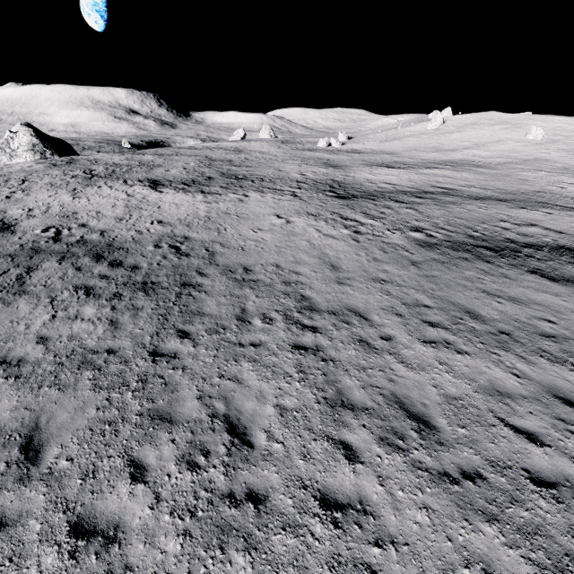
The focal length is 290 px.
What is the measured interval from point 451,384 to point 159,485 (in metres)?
7.14

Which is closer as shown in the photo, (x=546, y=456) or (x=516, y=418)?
(x=546, y=456)

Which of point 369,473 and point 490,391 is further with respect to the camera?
point 490,391

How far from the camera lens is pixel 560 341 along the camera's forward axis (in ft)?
30.3

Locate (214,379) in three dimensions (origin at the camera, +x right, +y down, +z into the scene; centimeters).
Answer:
(-188, 241, 746)

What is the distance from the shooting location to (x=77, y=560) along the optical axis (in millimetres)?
4336

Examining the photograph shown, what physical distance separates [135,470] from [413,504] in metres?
5.15

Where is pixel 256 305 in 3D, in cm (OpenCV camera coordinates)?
(-114, 68, 1059)

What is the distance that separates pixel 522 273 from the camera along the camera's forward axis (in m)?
13.7

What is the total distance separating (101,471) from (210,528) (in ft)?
7.91

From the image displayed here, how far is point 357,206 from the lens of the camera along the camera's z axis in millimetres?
24266

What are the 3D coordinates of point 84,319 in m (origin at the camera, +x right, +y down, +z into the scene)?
(-6.72, 1.09, 9.53)

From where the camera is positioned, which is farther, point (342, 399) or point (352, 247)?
point (352, 247)

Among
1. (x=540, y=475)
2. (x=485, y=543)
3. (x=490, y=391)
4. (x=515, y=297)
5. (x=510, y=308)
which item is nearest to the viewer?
(x=485, y=543)

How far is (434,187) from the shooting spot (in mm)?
32844

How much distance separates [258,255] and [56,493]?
11252mm

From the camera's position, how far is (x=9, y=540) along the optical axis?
14.8ft

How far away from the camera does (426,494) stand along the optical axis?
207 inches

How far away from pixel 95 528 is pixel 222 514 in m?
2.04

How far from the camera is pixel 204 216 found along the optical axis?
67.0 ft

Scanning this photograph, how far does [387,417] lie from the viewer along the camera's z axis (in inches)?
261

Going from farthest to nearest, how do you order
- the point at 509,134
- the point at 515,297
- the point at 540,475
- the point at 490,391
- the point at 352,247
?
the point at 509,134 → the point at 352,247 → the point at 515,297 → the point at 490,391 → the point at 540,475

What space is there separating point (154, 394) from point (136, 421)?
741mm
